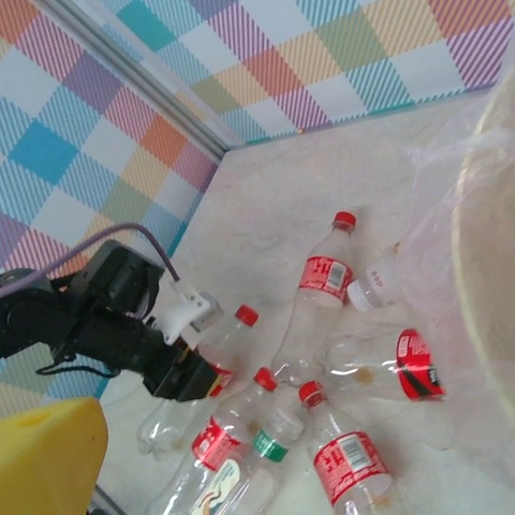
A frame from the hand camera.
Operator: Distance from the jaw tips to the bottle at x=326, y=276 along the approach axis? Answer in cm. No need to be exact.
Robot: 39 cm
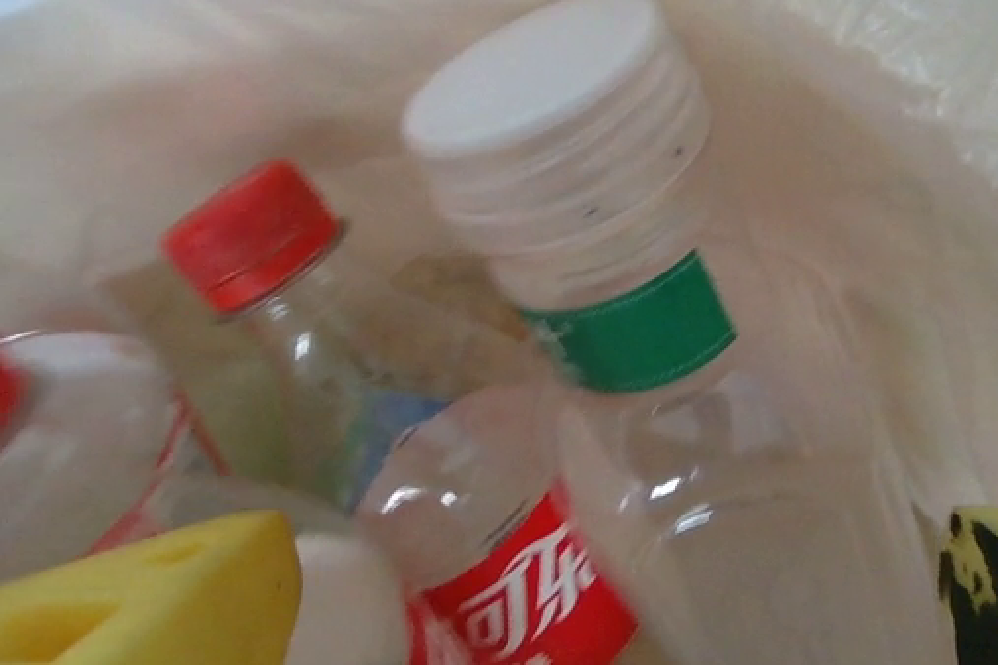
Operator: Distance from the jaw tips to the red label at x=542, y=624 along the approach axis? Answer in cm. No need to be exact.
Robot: 5 cm
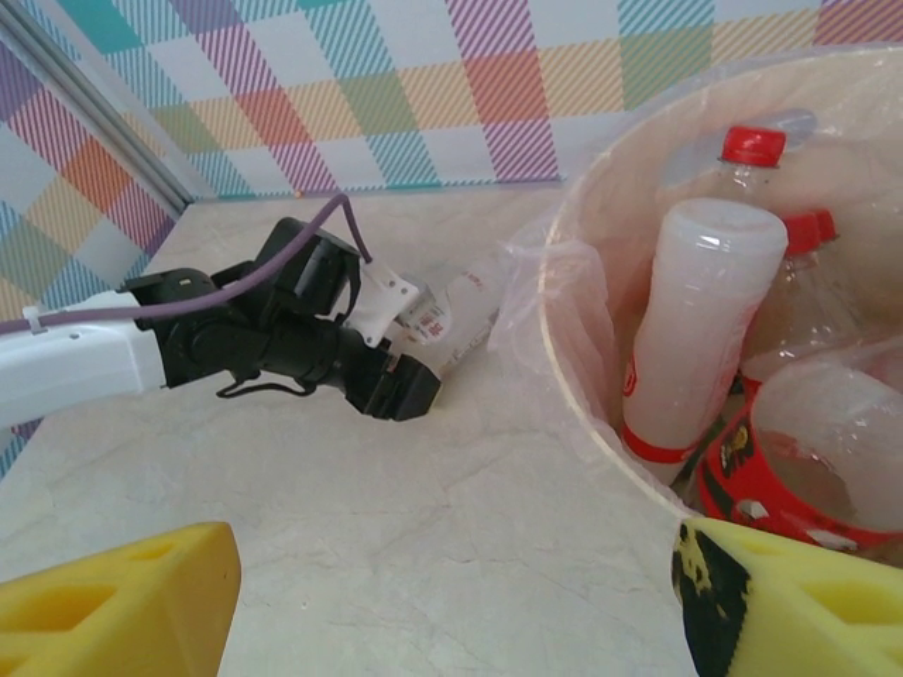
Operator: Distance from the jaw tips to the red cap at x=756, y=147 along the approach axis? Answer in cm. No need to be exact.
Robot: 24 cm
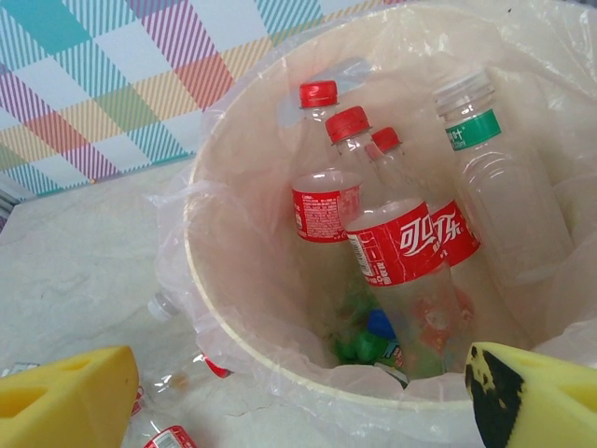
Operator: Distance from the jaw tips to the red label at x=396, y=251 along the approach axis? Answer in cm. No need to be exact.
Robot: 15 cm
